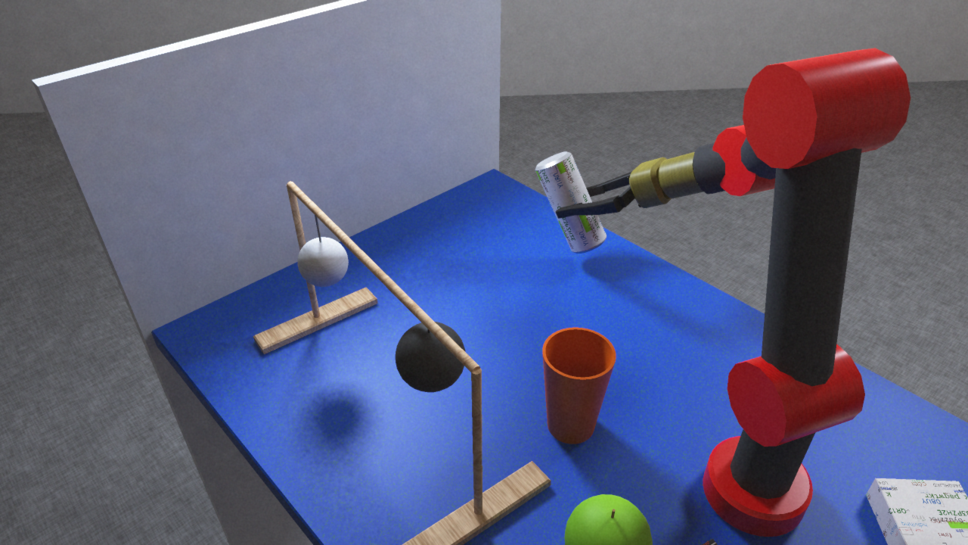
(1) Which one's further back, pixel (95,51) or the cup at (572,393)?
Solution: pixel (95,51)
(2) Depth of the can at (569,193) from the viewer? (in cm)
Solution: 92.8
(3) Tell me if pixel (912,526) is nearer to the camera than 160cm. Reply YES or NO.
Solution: YES
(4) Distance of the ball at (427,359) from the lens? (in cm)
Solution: 59.2
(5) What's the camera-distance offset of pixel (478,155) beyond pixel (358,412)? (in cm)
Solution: 38.2
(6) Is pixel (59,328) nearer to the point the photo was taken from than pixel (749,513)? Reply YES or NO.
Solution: NO
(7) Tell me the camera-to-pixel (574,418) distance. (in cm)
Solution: 71.7
